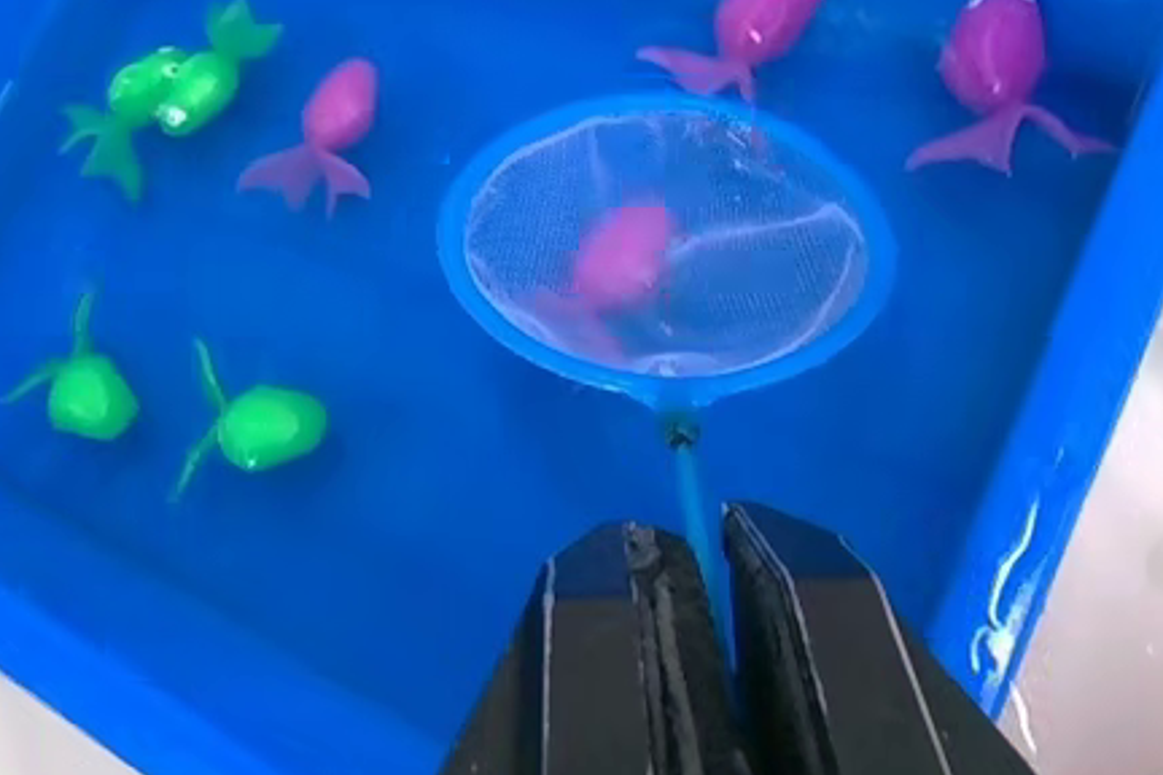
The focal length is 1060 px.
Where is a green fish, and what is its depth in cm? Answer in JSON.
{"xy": [92, 404], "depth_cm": 22.3}
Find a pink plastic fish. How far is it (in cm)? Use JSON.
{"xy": [994, 49], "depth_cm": 19.8}
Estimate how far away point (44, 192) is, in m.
0.267
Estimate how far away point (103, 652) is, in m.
0.145
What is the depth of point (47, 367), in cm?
24.4
